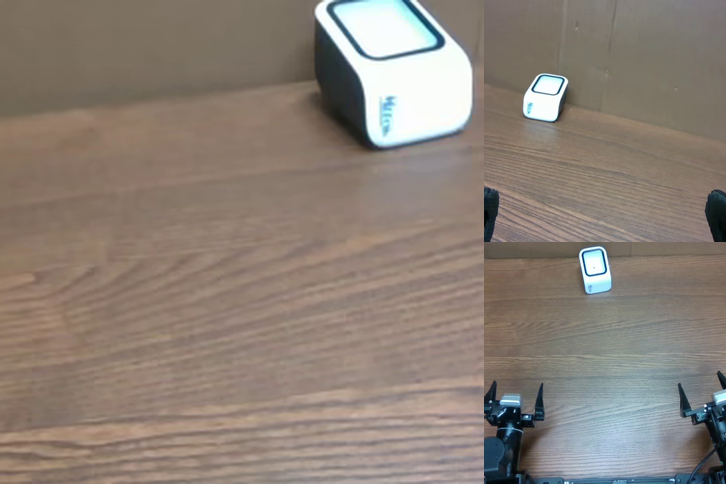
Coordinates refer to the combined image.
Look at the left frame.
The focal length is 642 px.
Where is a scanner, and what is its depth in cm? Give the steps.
Position in the image: (392, 66)
Edges: (317, 80), (465, 51)
Size in pixels = sqrt((465 - 317)^2 + (80 - 51)^2) = 151 px
Physical size ≈ 11.5 cm
Depth = focal length * physical size / size in pixels = 642 * 11.5 / 151 = 48.9 cm
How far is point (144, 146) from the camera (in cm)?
54.1
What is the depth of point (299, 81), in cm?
62.7
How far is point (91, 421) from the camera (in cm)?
30.4
